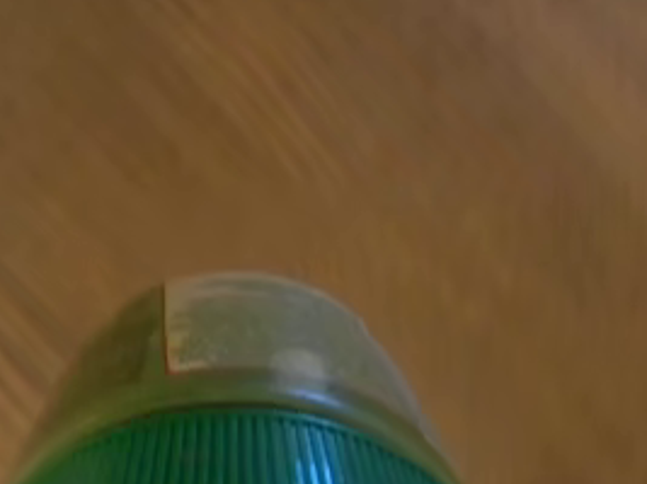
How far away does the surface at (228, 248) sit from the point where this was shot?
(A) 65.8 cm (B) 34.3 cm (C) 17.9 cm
B
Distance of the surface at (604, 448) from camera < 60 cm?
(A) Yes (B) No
A
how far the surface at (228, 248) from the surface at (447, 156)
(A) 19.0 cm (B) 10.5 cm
B
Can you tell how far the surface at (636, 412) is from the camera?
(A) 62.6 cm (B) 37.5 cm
B
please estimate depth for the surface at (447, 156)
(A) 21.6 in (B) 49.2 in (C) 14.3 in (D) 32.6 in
C
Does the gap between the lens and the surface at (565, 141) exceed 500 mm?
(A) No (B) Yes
A
